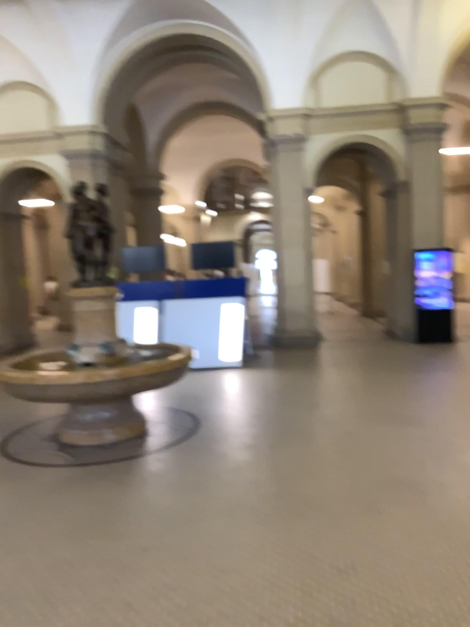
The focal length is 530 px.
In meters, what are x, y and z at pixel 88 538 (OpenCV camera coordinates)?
(-0.88, 1.41, 3.20)

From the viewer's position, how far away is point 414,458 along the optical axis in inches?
169

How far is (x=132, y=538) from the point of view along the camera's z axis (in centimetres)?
317

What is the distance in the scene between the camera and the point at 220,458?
447cm

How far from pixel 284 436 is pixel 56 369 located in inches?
84.7

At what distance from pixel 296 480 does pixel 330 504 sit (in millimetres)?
474

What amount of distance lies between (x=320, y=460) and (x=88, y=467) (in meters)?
1.92

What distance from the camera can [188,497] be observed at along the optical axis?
3717 mm

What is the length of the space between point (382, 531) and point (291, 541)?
1.81 feet

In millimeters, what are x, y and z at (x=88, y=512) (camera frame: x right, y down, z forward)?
(-984, 1384, 3562)

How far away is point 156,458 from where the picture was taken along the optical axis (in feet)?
14.8

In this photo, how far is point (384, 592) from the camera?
2.54 metres

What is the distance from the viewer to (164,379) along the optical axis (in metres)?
4.86

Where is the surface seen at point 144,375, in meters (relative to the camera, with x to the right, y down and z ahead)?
(-0.80, 0.61, 4.72)

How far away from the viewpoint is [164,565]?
2.87 metres

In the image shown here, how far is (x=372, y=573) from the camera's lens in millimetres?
2707
